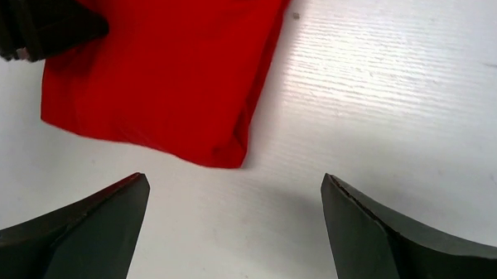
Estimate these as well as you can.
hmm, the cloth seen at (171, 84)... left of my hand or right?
left
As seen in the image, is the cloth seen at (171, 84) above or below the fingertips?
above
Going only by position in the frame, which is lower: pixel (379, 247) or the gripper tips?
pixel (379, 247)
